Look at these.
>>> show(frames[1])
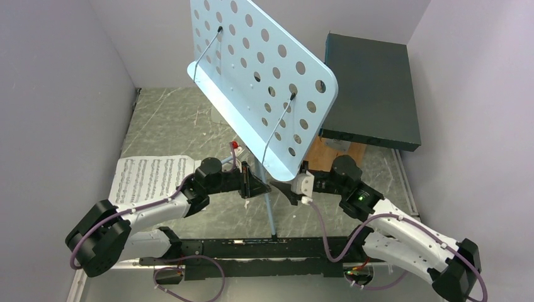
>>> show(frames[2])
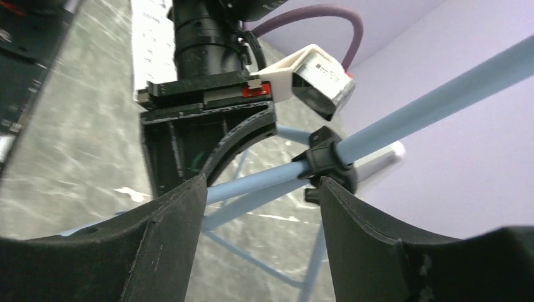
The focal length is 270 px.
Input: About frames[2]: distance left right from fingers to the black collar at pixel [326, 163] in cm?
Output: Right 4.7 centimetres.
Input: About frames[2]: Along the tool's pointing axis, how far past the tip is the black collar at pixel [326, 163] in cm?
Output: 4.4 centimetres.
